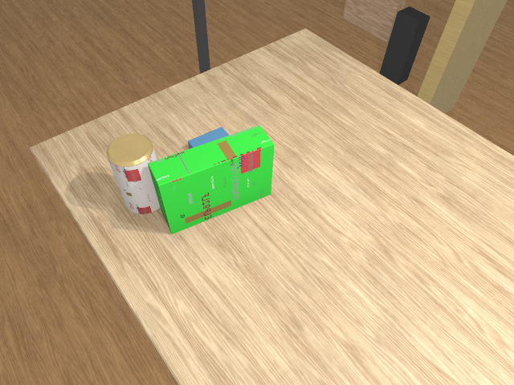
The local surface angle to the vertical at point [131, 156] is 90 degrees.
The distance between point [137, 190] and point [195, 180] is 0.099 meters.
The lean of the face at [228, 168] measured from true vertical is 0 degrees.
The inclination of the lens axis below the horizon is 51 degrees.
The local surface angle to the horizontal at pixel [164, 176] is 0 degrees.
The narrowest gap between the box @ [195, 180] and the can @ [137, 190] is 0.007 meters.
